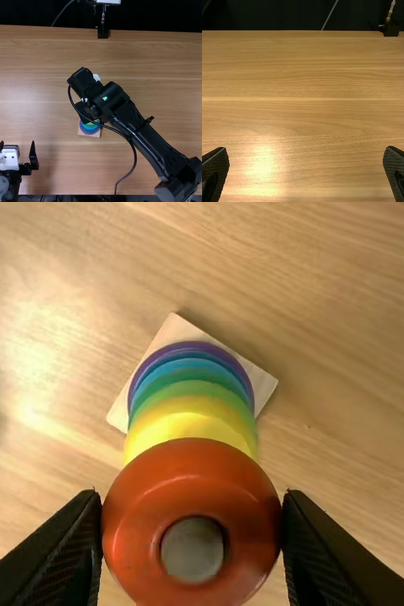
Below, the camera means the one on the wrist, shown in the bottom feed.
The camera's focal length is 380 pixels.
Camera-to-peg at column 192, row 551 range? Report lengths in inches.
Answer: 3.3 inches
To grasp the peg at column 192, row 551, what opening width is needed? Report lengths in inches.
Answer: 0.5 inches
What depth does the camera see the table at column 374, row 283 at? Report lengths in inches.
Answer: 10.1 inches
